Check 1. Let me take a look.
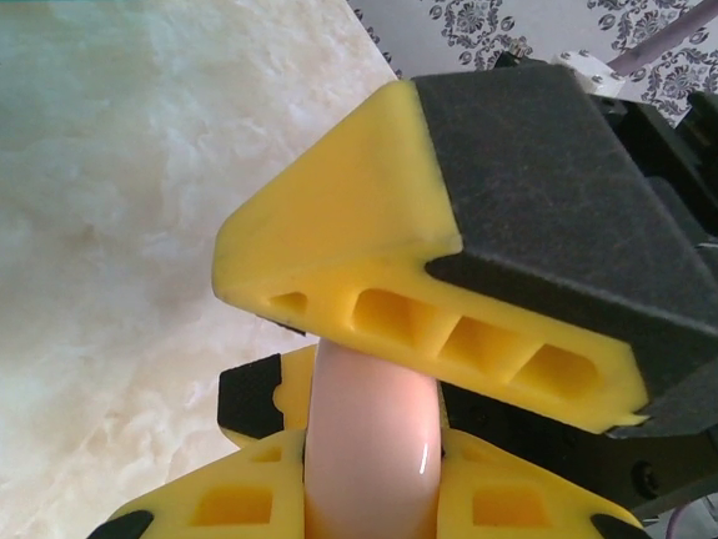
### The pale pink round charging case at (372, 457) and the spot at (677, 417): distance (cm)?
4.2 centimeters

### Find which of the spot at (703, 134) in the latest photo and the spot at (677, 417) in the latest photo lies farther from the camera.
the spot at (703, 134) in the latest photo

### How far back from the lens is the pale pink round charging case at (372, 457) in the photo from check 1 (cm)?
6.4 centimeters

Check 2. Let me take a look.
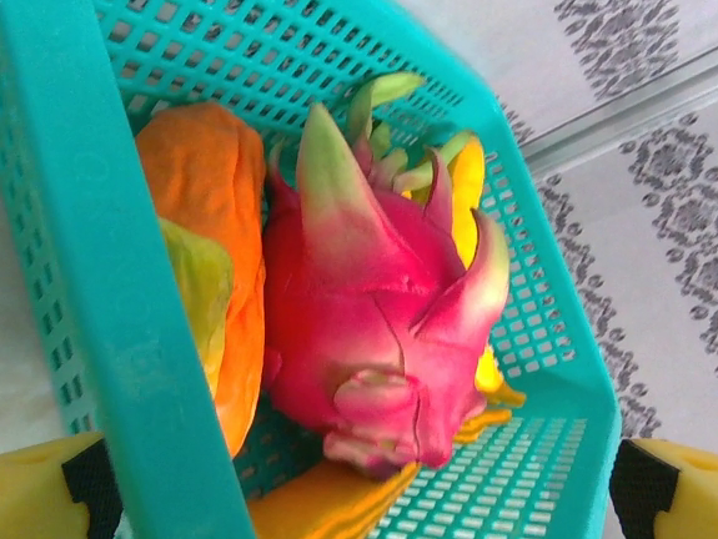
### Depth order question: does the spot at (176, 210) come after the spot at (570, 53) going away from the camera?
no

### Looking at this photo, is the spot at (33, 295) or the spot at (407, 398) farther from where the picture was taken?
the spot at (407, 398)

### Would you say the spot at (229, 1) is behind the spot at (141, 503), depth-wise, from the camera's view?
yes

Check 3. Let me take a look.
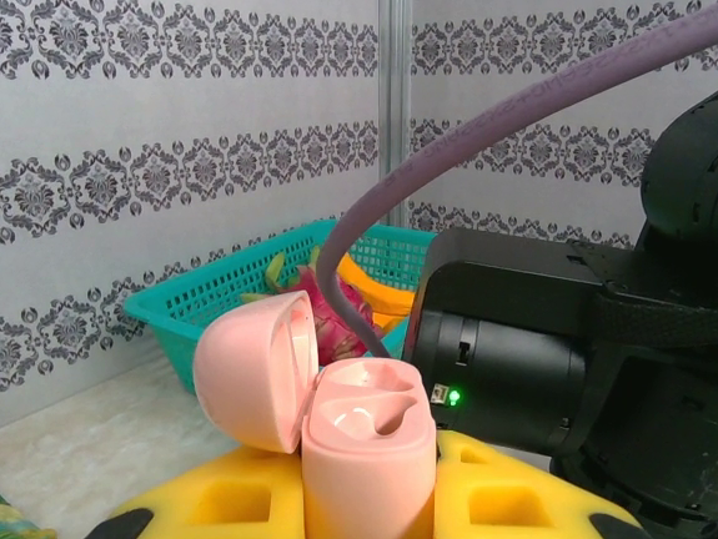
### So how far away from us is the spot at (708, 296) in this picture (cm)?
13.9 centimeters

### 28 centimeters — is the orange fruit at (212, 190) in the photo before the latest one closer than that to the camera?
yes

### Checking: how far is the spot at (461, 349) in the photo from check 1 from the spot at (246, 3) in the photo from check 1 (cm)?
39.6 centimeters

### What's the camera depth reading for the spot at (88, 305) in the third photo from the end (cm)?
21.3 centimeters

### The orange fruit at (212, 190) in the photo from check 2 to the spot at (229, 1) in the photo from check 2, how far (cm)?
7.4 centimeters

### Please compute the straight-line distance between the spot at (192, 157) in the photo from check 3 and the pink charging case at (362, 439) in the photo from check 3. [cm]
53.7 centimeters

